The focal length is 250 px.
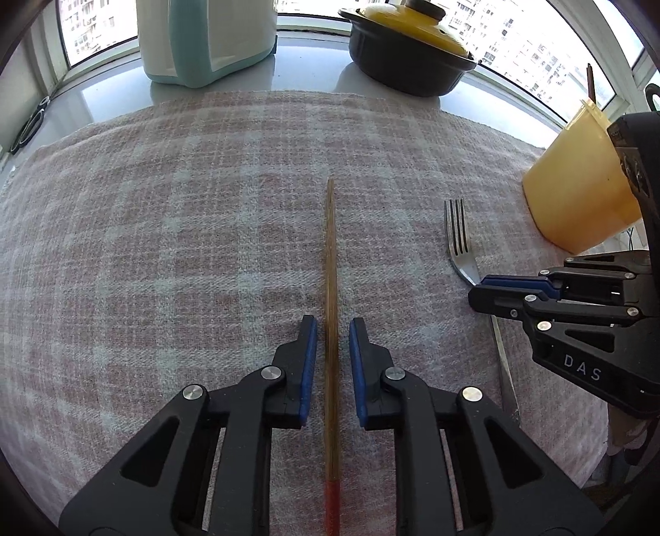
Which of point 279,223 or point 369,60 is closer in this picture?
point 279,223

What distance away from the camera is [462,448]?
0.161 ft

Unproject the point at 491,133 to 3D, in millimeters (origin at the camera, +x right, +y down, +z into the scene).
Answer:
(210, -167, 255)

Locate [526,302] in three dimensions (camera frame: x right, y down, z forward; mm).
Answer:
(101, 22, 102)

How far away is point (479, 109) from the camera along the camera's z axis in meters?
0.287

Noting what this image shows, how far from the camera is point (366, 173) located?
173 mm

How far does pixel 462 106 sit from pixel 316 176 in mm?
272

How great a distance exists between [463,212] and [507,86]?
21.33 inches

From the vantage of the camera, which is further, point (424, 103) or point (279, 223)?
point (424, 103)

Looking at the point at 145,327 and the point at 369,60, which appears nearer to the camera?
the point at 145,327

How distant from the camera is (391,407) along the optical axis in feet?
0.219

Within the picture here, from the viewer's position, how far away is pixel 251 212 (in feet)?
0.473

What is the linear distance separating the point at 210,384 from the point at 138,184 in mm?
141

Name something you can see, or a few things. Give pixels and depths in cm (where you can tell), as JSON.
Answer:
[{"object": "yellow plastic cup", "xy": [577, 194]}, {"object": "wooden chopstick", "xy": [331, 268], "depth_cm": 14.0}, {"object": "fork", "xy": [459, 234], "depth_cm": 16.8}, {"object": "checked cloth", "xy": [164, 248], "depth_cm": 12.5}, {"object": "yellow lid", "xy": [412, 26]}]

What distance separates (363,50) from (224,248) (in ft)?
0.872

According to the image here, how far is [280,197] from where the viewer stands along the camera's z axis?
152 mm

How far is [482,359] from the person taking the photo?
136 mm

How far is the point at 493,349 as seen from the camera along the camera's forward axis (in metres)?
0.140
